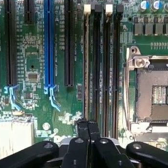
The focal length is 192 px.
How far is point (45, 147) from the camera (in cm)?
10.0
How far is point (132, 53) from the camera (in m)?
0.20
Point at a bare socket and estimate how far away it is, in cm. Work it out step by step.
Position in the image: (159, 94)
Edge pixels: (159, 122), (160, 70)
Span in the image = √((160 - 159)² + (122 - 70)²) = 52 px
Actual span ≈ 5.5 cm
Distance from the camera = focal length × actual span / span in the image = 192 × 5.5 / 52 = 20.3 cm
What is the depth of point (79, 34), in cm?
19.9
